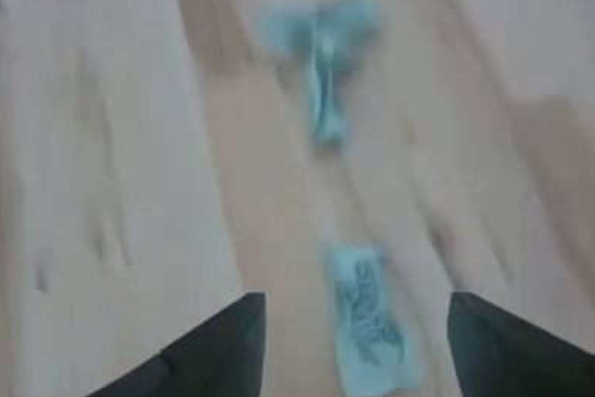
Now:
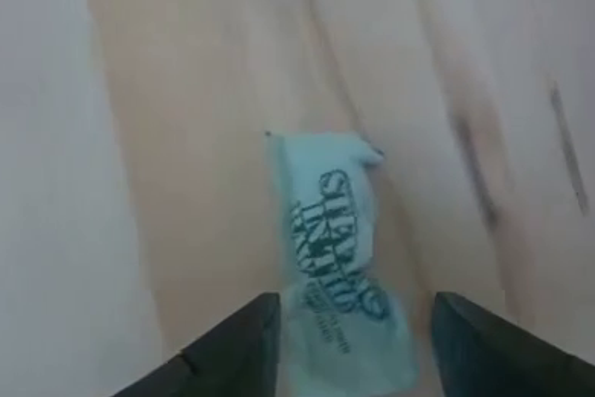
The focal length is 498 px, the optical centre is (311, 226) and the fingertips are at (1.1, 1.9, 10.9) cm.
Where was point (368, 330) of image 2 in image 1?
[388, 351]
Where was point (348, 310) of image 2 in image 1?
[376, 340]
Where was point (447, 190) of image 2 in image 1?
[430, 273]
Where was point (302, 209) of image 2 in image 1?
[345, 285]
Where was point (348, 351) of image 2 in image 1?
[377, 364]
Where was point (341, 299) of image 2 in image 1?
[371, 333]
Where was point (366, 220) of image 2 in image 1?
[383, 289]
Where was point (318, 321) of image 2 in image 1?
[358, 348]
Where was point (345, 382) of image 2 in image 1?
[377, 382]
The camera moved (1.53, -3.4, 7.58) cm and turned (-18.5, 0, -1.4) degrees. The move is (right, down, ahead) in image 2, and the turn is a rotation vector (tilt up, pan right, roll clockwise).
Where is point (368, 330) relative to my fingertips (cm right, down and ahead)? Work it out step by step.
In image 1: (388, 351)
Lens distortion: small
Corrected for the turn = (388, 351) rotated by (18.5, 0, 1.4) degrees = (385, 189)
Disparity in y = 189 - 330 = -141 px
Pixels from centre = 189 - 226 = -37 px
Depth = (focal length × move down - pixels from centre × move ahead) / disparity = (498 × (-3.4) - (-37) × 7.58) / (-141) = (-1693.2 - (-280.46)) / (-141) = -1412.74 / (-141) = 10.0 cm
Right of the camera = (x - centre x) × depth / focal length = (368 - 311) × 10.0 / 498 = 1.1 cm
Down from the camera = (y - centre y) × depth / focal length = (330 - 226) × 10.0 / 498 = 2.1 cm
From the fingertips = (right, down, depth) - fingertips = (1.1, 2.1, 10.0) - (1.1, 1.9, 10.9) = (0.0, 0.2, -0.9) cm
Between the fingers? yes
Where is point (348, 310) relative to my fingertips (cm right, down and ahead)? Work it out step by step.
In image 1: (376, 340)
Lens distortion: small
Corrected for the turn = (376, 340) rotated by (18.5, 0, 1.4) degrees = (374, 179)
Disparity in y = 179 - 310 = -131 px
Pixels from centre = 179 - 226 = -47 px
Depth = (focal length × move down - pixels from centre × move ahead) / disparity = (498 × (-3.4) - (-47) × 7.58) / (-131) = (-1693.2 - (-356.26)) / (-131) = -1336.94 / (-131) = 10.2 cm
Right of the camera = (x - centre x) × depth / focal length = (348 - 311) × 10.2 / 498 = 0.8 cm
Down from the camera = (y - centre y) × depth / focal length = (310 - 226) × 10.2 / 498 = 1.7 cm
From the fingertips = (right, down, depth) - fingertips = (0.8, 1.7, 10.2) - (1.1, 1.9, 10.9) = (-0.3, -0.2, -0.7) cm
Between the fingers? yes
